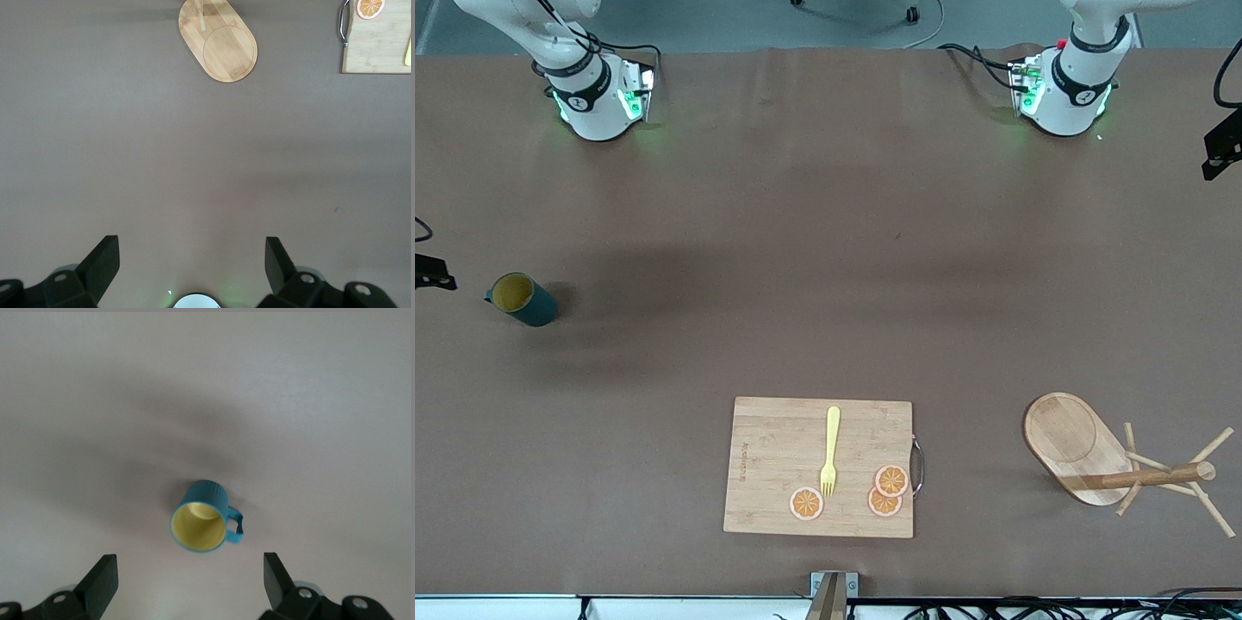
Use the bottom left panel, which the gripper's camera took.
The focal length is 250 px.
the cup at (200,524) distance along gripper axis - 253 mm
